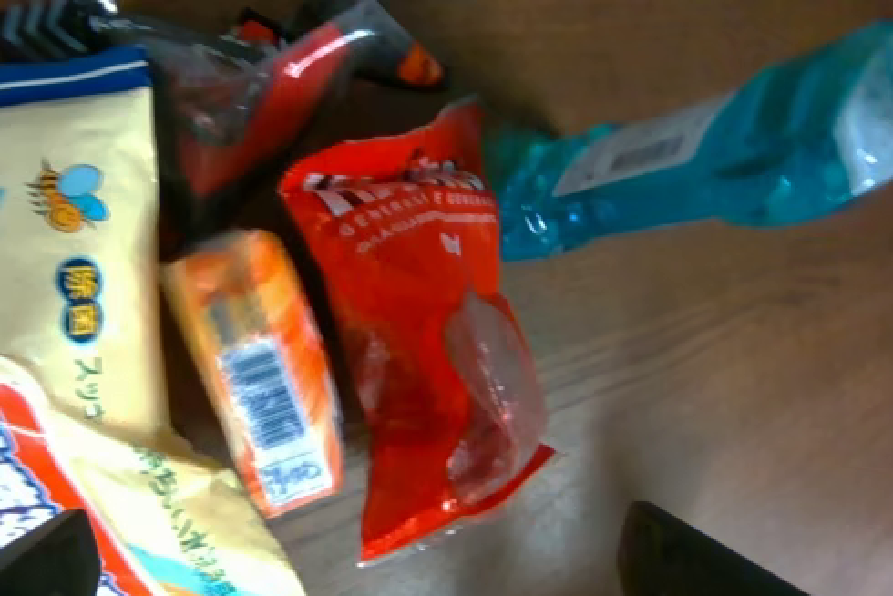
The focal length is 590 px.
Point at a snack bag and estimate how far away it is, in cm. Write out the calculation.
Pixel: (387, 197)
Edges: (377, 140), (462, 516)
Size in pixels = √((462 - 377)² + (516 - 140)²) = 385 px
Physical size ≈ 11.9 cm
Distance = focal length · physical size / size in pixels = 590 · 11.9 / 385 = 18.2 cm
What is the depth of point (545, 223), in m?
0.232
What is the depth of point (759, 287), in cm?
35.9
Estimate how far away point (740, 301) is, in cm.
35.0
